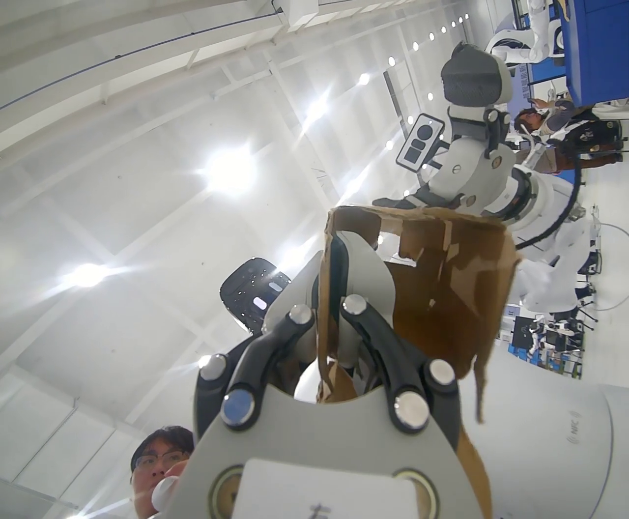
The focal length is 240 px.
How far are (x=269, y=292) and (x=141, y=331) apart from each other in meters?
4.203

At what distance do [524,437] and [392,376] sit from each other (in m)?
0.354

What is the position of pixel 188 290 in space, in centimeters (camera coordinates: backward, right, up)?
(-373.4, -225.6, -74.9)

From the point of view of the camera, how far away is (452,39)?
20.204ft

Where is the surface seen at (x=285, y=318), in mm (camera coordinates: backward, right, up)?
(-89, -15, -28)

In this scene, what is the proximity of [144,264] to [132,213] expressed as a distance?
764 millimetres

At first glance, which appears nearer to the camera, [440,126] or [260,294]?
[440,126]

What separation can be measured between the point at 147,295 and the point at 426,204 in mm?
4369

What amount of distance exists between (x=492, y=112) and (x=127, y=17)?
14.289 feet

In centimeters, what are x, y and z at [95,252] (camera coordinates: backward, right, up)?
(-297.4, -320.7, -10.5)

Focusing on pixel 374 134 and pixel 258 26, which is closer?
pixel 258 26

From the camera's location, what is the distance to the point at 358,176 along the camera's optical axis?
16.853ft

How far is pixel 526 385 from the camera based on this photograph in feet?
1.037

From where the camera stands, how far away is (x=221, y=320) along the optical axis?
4.047 m

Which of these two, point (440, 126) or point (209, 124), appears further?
point (209, 124)

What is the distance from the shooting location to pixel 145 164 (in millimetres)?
3185

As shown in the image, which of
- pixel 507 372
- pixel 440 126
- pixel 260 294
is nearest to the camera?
pixel 440 126

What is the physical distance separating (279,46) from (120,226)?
3940 mm

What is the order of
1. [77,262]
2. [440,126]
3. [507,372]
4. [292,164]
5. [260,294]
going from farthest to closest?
[292,164] → [77,262] → [260,294] → [507,372] → [440,126]

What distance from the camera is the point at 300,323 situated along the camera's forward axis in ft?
0.285

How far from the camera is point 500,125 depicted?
0.189 m

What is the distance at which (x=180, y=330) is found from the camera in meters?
3.736

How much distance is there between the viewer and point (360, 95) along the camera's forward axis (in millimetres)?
4949
